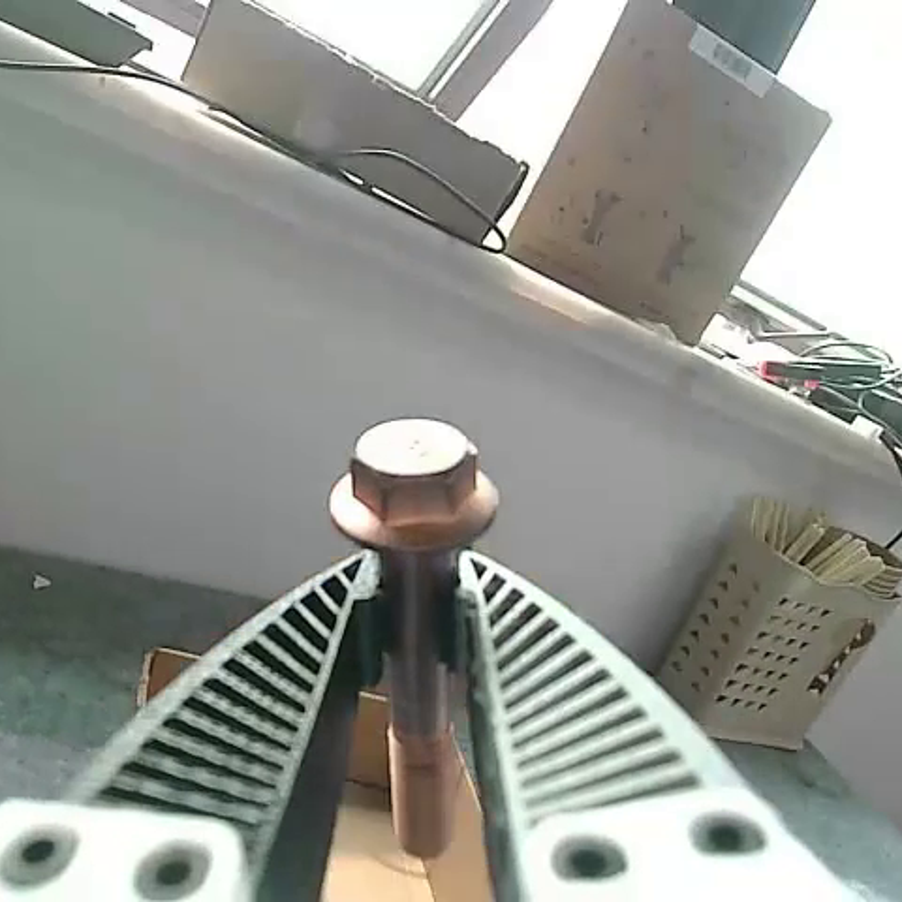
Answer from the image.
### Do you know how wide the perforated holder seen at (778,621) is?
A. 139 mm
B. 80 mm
A

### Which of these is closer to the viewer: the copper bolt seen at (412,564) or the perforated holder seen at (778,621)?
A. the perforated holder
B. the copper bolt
B

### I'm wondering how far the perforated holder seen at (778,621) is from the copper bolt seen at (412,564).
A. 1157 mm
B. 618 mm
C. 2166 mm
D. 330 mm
B

